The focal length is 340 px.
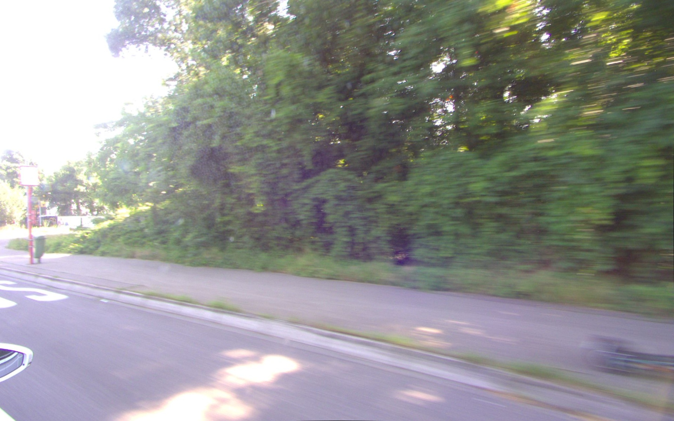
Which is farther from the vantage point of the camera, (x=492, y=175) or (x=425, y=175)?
(x=425, y=175)

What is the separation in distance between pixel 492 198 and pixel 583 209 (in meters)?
1.55

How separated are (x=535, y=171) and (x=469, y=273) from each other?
7.39 ft

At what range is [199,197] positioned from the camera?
38.9 ft

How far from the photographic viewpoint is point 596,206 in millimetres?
6016

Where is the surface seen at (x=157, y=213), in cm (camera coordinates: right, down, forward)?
(-723, -15, 1381)

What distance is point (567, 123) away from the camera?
6136mm

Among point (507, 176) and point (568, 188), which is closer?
point (568, 188)

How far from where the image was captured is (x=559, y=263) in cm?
644

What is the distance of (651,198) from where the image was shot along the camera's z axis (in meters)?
5.76

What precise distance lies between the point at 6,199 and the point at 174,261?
117ft

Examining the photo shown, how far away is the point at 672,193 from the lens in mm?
5442

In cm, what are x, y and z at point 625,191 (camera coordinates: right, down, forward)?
(470, -41, 563)

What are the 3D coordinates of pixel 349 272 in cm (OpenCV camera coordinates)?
(27, 123, 795)

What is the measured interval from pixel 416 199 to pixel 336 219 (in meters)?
2.69

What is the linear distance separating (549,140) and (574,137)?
0.44m

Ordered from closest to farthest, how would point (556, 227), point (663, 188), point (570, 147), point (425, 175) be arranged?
point (663, 188) < point (570, 147) < point (556, 227) < point (425, 175)

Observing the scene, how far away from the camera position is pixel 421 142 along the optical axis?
8.62m

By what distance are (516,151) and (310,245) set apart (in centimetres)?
597

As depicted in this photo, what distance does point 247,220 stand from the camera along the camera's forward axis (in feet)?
34.0

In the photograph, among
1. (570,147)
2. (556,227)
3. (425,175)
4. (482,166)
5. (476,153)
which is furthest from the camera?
(476,153)

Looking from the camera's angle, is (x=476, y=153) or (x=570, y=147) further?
(x=476, y=153)

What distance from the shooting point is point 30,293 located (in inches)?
285
